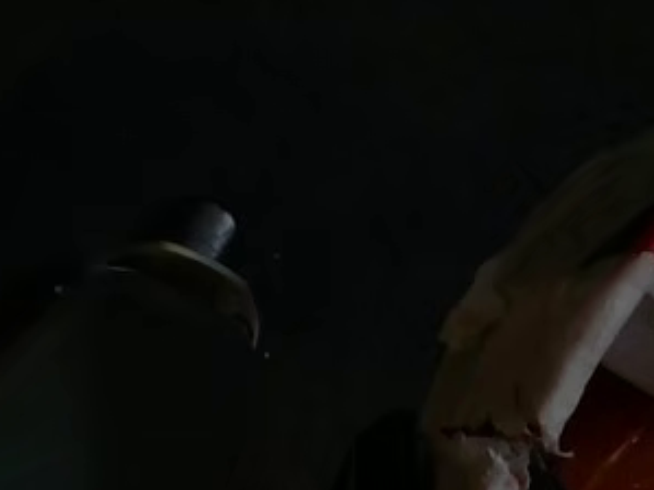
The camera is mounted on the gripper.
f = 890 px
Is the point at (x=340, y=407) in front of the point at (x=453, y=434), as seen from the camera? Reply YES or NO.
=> NO
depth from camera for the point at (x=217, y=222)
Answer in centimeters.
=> ~66.5 centimetres
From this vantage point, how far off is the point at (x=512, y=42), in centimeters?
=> ~69.0 centimetres
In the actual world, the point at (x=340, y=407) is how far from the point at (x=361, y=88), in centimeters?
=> ~24.7 centimetres
